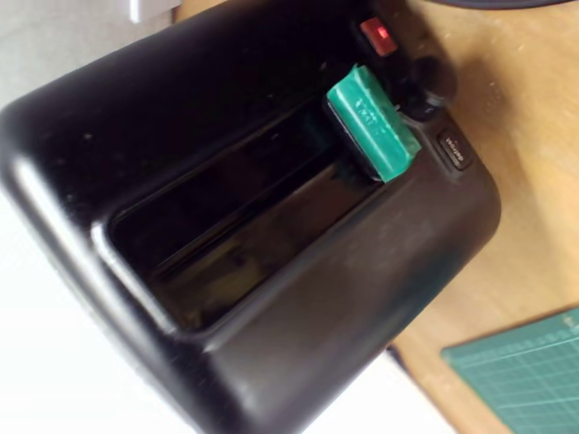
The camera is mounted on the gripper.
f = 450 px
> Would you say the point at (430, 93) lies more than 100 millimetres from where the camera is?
Yes
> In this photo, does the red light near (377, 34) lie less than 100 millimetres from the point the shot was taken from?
No
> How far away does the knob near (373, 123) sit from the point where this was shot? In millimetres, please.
226 millimetres
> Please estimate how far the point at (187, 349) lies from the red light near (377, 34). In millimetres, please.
203 millimetres
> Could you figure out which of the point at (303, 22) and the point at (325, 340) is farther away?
The point at (303, 22)
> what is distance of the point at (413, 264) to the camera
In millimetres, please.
239 millimetres
